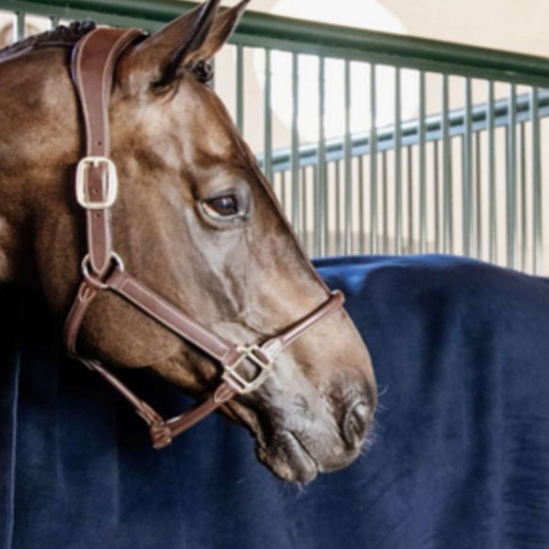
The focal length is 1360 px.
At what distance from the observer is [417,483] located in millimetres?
1770

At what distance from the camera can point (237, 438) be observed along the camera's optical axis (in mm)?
1604

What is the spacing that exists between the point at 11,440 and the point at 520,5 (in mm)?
6028

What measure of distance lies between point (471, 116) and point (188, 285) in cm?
128

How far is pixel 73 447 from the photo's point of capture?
57.5 inches

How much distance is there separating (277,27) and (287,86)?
4182 millimetres

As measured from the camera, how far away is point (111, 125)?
1.30 meters

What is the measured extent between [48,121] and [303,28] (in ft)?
2.70

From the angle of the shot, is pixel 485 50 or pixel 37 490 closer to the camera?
pixel 37 490

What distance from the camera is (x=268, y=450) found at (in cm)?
133

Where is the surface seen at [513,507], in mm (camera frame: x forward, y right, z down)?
(1900, 336, 327)

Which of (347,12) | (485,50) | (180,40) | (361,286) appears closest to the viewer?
(180,40)

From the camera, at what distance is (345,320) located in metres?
1.38

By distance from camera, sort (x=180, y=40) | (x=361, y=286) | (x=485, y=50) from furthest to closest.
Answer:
1. (x=485, y=50)
2. (x=361, y=286)
3. (x=180, y=40)

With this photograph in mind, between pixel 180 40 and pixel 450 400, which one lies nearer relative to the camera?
pixel 180 40

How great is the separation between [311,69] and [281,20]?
391cm

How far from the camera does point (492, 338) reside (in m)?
1.86

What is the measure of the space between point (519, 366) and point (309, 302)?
0.63 metres

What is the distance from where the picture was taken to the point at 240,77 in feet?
6.27

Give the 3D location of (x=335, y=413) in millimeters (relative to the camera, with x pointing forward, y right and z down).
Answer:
(1334, 60, 136)

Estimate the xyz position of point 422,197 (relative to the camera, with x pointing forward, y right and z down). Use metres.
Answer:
(2.20, 0.24, -0.13)

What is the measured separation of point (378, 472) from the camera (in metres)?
1.73
